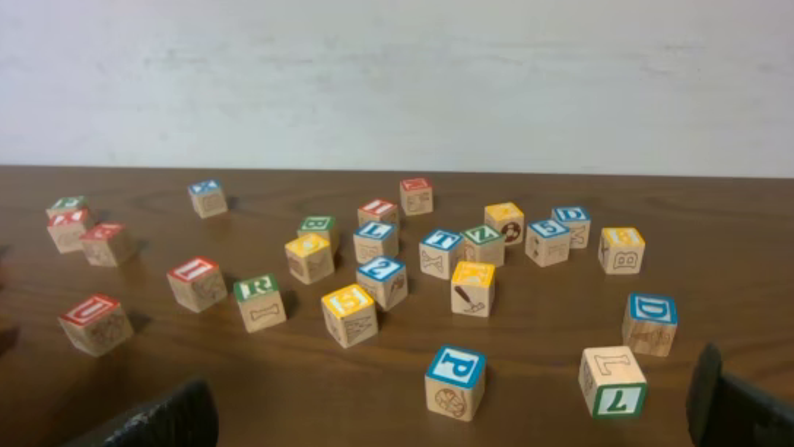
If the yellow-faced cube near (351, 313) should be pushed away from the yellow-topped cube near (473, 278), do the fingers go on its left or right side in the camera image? right
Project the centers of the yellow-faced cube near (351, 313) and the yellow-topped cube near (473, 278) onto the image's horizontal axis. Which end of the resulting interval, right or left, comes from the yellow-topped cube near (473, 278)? right
